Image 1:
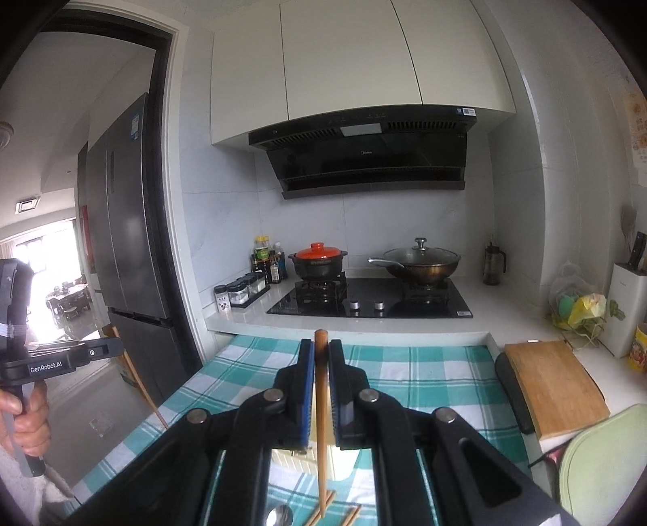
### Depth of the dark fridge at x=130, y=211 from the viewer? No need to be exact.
about 85 centimeters

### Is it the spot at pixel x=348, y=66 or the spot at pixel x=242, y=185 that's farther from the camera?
the spot at pixel x=242, y=185

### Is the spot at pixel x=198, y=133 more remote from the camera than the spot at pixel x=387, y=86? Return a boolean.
true

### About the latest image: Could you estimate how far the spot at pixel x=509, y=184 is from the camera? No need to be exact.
about 76 centimeters

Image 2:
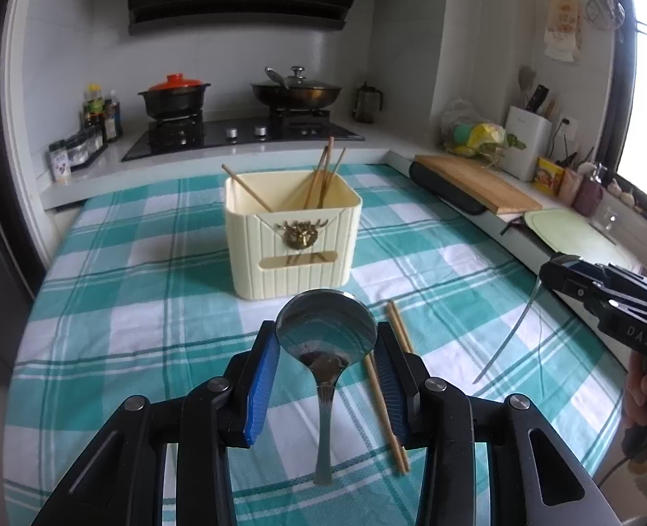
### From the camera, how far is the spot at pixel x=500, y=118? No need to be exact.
about 80 centimeters

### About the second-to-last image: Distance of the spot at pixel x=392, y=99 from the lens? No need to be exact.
about 67 centimeters

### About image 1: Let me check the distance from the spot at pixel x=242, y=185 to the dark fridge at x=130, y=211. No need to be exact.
about 60 centimeters

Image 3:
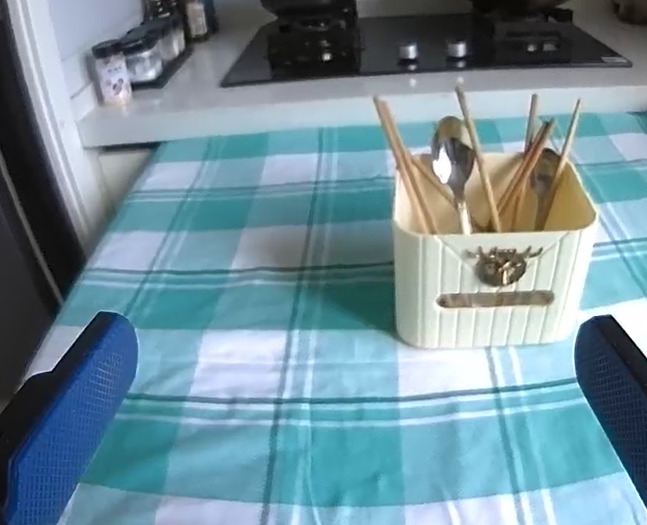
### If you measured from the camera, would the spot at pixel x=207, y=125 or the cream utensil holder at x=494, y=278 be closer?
the cream utensil holder at x=494, y=278

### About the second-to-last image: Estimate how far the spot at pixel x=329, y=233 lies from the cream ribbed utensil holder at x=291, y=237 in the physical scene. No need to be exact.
about 4 centimeters

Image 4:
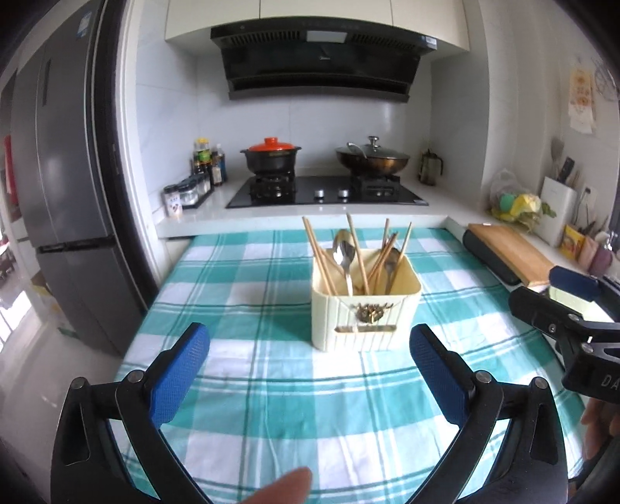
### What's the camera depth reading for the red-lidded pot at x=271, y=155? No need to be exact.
about 85 centimeters

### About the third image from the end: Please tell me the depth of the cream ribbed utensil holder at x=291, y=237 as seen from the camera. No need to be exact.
about 32 centimeters

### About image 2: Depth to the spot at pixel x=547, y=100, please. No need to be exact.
about 66 centimeters

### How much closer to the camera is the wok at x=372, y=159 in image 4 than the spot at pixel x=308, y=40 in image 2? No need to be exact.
18 centimeters

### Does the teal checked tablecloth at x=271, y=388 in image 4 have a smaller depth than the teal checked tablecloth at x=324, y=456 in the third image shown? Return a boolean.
true

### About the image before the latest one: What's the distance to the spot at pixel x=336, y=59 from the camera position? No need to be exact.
about 92 centimeters

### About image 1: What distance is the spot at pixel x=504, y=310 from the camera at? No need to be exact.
about 71 centimeters

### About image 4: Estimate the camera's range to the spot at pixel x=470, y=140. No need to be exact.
about 78 centimeters

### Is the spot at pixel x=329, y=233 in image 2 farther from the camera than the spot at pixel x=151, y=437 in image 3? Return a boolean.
false

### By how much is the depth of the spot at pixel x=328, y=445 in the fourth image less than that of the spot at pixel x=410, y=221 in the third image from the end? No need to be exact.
34 centimeters

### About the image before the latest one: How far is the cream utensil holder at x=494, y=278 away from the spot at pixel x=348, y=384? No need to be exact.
about 15 centimeters

